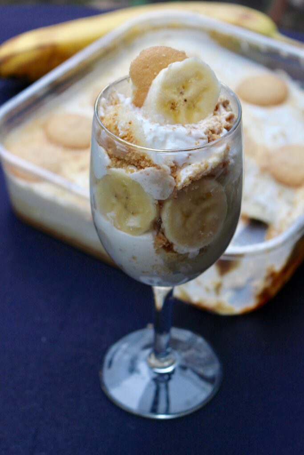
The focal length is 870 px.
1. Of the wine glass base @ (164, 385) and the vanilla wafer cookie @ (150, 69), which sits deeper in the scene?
wine glass base
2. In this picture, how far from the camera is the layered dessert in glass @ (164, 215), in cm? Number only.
36.1
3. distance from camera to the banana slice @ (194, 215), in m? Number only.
0.367
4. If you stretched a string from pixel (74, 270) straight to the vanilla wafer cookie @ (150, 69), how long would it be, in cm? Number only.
17.8
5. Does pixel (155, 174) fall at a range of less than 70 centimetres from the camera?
Yes.
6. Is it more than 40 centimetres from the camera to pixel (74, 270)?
Yes.
